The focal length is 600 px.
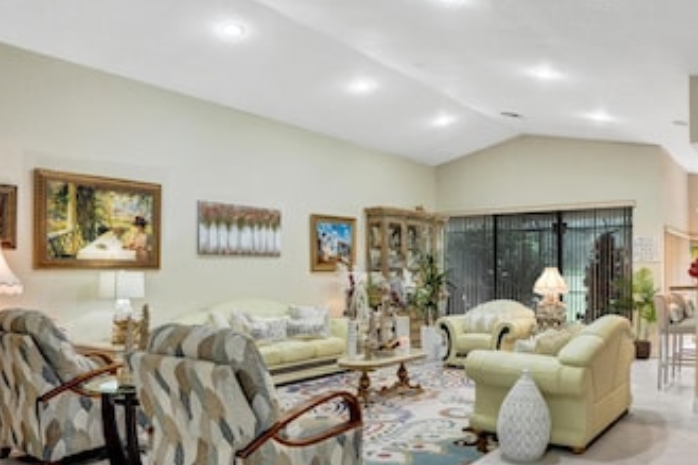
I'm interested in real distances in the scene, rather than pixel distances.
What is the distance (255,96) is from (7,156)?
2482mm

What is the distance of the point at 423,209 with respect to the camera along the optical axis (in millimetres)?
9791

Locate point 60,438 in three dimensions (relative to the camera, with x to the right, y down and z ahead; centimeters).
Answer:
(-174, 129, 398)

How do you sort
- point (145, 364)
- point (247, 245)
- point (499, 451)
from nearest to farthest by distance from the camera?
point (145, 364), point (499, 451), point (247, 245)

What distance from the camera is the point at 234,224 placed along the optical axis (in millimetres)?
7268

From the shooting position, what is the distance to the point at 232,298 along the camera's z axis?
7.21 m

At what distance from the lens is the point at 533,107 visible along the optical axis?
7206mm

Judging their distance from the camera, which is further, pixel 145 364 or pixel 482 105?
pixel 482 105

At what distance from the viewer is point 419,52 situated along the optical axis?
5.69 metres

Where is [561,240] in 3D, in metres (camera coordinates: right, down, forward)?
(3.40, 0.13, 9.16)

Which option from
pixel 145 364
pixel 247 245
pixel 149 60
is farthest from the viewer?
pixel 247 245

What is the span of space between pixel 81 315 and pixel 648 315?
6874 mm

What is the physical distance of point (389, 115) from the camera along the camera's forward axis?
7963 mm

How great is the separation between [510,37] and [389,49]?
1389 mm

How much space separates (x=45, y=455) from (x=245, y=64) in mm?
3909

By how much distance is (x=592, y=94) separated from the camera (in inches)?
235

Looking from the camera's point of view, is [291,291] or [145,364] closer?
[145,364]

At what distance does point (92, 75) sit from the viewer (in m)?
6.16

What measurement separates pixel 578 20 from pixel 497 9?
1.87 ft

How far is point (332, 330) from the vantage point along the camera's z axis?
7.47m

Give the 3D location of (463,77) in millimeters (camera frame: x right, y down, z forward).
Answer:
(1241, -1621, 6353)

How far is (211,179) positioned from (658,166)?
6.03 m

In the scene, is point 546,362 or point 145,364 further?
point 546,362
